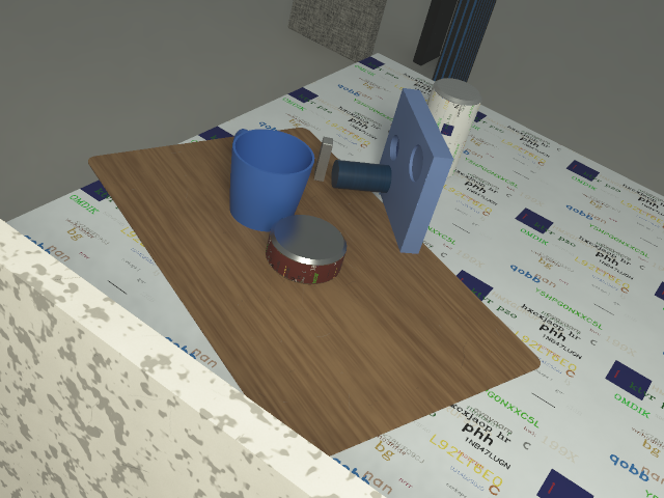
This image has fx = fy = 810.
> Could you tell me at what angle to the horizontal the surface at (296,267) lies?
Around 89 deg
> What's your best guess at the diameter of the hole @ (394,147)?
Around 3 centimeters
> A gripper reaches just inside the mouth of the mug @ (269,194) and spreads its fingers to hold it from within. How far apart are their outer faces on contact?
Around 9 centimeters
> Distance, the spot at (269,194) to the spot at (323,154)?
Around 15 centimeters
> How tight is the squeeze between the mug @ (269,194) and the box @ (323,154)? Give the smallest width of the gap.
Around 6 centimeters
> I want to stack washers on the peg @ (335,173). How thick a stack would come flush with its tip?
Around 7 centimeters
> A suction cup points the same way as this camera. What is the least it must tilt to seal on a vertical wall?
Around 37 deg
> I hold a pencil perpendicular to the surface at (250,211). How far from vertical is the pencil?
Around 83 deg
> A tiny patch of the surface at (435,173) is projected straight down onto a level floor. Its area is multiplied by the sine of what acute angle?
Around 0 deg
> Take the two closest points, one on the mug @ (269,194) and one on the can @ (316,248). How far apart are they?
Around 1 centimeter
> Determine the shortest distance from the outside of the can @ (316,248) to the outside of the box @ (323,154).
Around 12 centimeters
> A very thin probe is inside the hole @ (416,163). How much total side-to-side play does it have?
Around 4 centimeters
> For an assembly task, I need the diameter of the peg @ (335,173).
Around 4 centimeters
